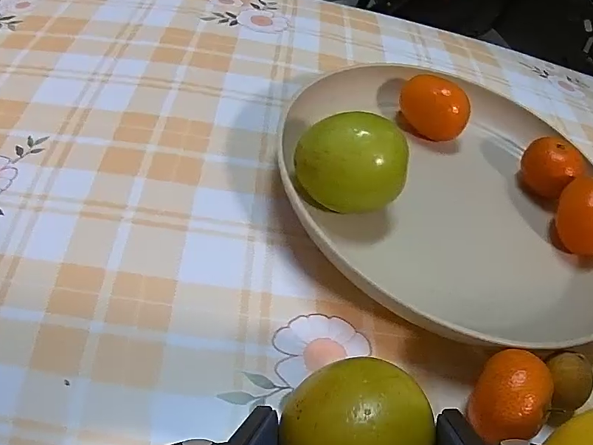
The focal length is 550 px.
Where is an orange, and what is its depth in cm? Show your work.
Location: (437, 108)
Edge pixels: (400, 91), (466, 124)
Size in pixels = √((466 − 400)² + (124 − 91)²) = 74 px
True size ≈ 4.1 cm
Distance = focal length × true size ÷ size in pixels = 550 × 4.1 ÷ 74 = 30.5 cm
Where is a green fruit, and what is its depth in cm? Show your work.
Location: (350, 157)
Edge pixels: (294, 162), (407, 162)
Size in pixels = 407 − 294 = 113 px
True size ≈ 4.8 cm
Distance = focal length × true size ÷ size in pixels = 550 × 4.8 ÷ 113 = 23.4 cm
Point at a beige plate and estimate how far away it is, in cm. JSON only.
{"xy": [461, 257], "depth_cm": 25.6}
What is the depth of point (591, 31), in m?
0.89
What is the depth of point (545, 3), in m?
1.07
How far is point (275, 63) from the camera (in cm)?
32.5
